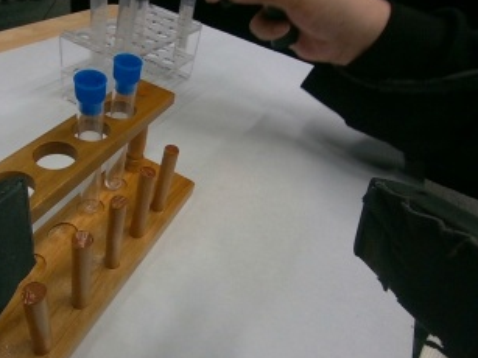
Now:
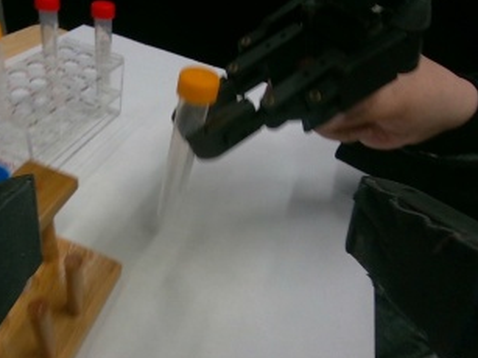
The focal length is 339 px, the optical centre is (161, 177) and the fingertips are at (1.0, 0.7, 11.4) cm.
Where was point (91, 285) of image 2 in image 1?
[170, 193]
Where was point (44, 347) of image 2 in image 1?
[135, 227]
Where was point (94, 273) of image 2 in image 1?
[173, 185]
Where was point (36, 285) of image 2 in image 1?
[125, 186]
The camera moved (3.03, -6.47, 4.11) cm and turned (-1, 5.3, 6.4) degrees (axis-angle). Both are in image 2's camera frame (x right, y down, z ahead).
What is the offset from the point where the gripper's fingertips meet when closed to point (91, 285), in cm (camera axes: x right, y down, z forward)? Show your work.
Match in image 1: (170, 193)
Lens distortion: small
Corrected for the turn = (170, 193) rotated by (1, -5.3, -6.4) degrees = (140, 188)
Shift in y = 188 - 285 = -97 px
Pixels from centre = 188 - 177 = 11 px
Depth = (focal length × move down - pixels from centre × move ahead) / shift = (339 × (-6.47) - 11 × 4.11) / (-97) = (-2193.33 - 45.21) / (-97) = -2238.54 / (-97) = 23.1 cm
Right of the camera = (x - centre x) × depth / focal length = (91 - 161) × 23.1 / 339 = -4.8 cm
Down from the camera = (y - centre y) × depth / focal length = (285 - 177) × 23.1 / 339 = 7.4 cm
From the fingertips = (right, down, depth) - fingertips = (-4.8, 7.4, 23.1) - (1.0, 0.7, 11.4) = (-5.8, 6.7, 11.7) cm
Between the fingers? no
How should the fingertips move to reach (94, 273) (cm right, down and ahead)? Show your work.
Match in image 1: (173, 185)
Lens distortion: small
Corrected for the turn = (173, 185) rotated by (1, -5.3, -6.4) degrees = (142, 179)
Shift in y = 179 - 273 = -94 px
Pixels from centre = 179 - 177 = 2 px
Depth = (focal length × move down - pixels from centre × move ahead) / shift = (339 × (-6.47) - 2 × 4.11) / (-94) = (-2193.33 - 8.22) / (-94) = -2201.55 / (-94) = 23.4 cm
Right of the camera = (x - centre x) × depth / focal length = (94 - 161) × 23.4 / 339 = -4.6 cm
Down from the camera = (y - centre y) × depth / focal length = (273 - 177) × 23.4 / 339 = 6.6 cm
From the fingertips = (right, down, depth) - fingertips = (-4.6, 6.6, 23.4) - (1.0, 0.7, 11.4) = (-5.6, 5.9, 12.0) cm
Between the fingers? no
